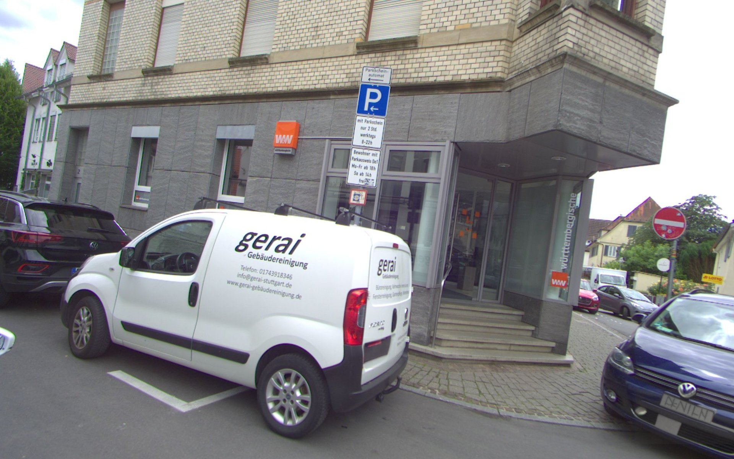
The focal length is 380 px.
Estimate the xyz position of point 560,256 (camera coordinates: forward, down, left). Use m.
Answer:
(6.72, 0.29, -3.41)

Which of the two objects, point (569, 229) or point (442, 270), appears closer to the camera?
point (442, 270)

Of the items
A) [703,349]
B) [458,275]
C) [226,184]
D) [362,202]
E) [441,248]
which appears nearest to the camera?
[703,349]

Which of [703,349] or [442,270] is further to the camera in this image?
[442,270]

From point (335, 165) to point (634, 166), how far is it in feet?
15.3

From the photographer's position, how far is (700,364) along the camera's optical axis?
3.64 meters

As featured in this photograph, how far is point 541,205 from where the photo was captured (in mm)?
6892

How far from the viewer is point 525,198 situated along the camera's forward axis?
7376 mm

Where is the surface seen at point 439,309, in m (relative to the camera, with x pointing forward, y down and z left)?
(5.62, 0.99, -1.05)

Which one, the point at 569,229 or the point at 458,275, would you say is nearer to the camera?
the point at 569,229

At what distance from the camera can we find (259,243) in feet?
10.5

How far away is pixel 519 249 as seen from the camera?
24.2 ft

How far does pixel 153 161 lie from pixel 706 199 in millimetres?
52559

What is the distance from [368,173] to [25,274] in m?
4.61

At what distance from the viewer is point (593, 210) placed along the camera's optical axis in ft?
21.6

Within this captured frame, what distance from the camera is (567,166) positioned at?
600 cm

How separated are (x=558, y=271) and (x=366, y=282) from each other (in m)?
5.10

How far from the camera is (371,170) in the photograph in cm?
506

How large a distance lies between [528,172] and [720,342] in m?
3.51

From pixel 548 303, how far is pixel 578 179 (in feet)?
7.02

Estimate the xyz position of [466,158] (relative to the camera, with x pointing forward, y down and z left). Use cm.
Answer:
(644, -134, -167)

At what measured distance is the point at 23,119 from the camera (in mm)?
27265

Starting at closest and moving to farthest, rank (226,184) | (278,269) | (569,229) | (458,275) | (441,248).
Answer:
1. (278,269)
2. (441,248)
3. (569,229)
4. (226,184)
5. (458,275)
